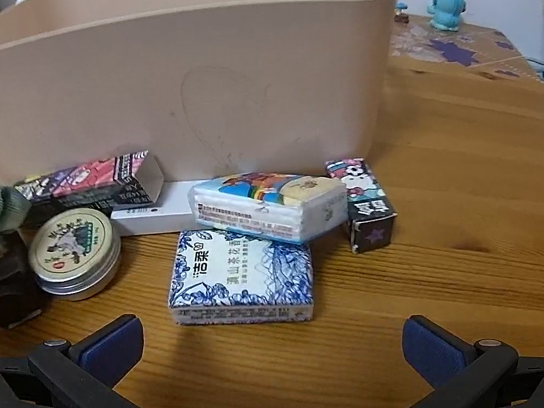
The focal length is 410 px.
Estimate the physical length of the blue-and-white tissue pack seen at column 228, row 279 from the picture. (Unit: centimetres) A rough figure will do. Say it as you would aloud.
Answer:
six centimetres
Let's figure out how wide the blue-and-white tissue pack seen at column 228, row 279 is. (Unit: centimetres) A rough figure will do. Say it as you would aloud.
Answer:
four centimetres
What is the distance between the camera and the blue figurine seen at column 448, row 2? (Unit: centimetres) A rough figure will do. Say it as you would aloud.
Answer:
forty-five centimetres
Report the depth value at the blue-and-white tissue pack seen at column 228, row 279. (Unit: centimetres) A rough figure will do. Say it as you would aloud.
Answer:
seventeen centimetres
